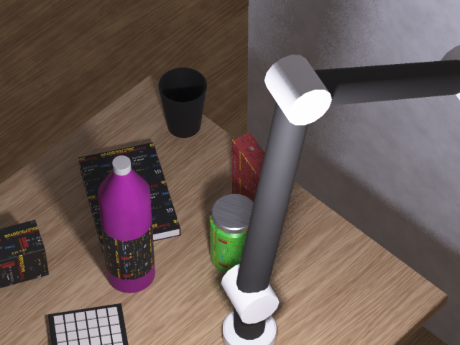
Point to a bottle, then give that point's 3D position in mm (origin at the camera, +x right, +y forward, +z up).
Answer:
(126, 228), at (-174, 2703, -94)

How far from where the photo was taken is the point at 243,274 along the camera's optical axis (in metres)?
2.622

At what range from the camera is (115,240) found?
8.973 ft

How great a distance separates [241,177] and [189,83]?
0.268m

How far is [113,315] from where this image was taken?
2801 mm

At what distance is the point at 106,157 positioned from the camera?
118.97 inches

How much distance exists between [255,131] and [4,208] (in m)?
0.824

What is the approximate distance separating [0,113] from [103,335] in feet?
4.385

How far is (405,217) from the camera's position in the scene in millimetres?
3374

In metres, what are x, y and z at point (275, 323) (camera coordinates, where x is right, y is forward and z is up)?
(0.079, 2.770, -0.262)

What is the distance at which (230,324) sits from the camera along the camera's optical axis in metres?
2.765

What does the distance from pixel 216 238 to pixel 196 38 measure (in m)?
1.428

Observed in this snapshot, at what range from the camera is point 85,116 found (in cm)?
398.3

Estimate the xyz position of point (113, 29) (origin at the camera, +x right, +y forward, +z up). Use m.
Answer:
(-0.305, 4.174, 0.372)

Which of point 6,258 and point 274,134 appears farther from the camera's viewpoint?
point 6,258

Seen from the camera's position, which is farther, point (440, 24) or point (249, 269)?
point (440, 24)

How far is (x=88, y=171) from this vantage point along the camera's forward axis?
3.001 meters

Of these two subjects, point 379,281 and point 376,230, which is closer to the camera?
point 379,281
